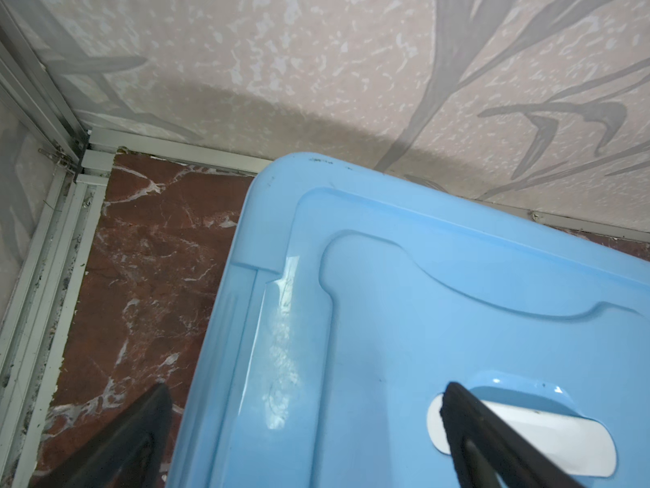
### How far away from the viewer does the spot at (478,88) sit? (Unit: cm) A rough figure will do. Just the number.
29

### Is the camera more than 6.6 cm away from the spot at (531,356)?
Yes

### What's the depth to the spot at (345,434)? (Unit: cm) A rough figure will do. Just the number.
12

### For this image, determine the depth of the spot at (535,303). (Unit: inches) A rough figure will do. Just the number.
7

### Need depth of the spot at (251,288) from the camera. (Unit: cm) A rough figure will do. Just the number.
13

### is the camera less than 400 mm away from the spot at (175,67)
Yes

